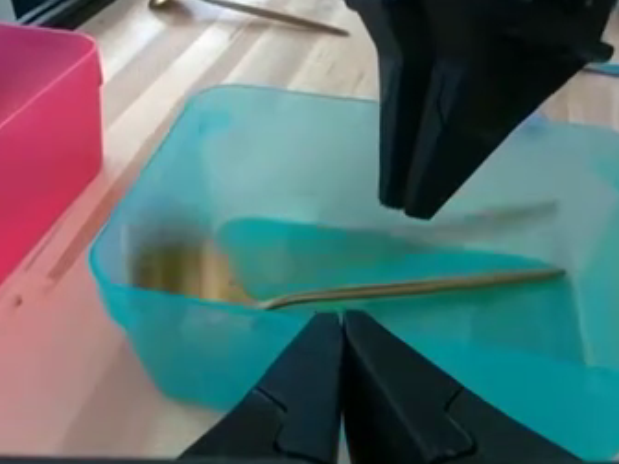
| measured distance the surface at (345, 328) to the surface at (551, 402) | 0.101 m |
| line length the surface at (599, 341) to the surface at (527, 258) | 0.055 m |
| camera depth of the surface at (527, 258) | 0.282 m |
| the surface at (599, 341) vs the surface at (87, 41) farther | the surface at (87, 41) |
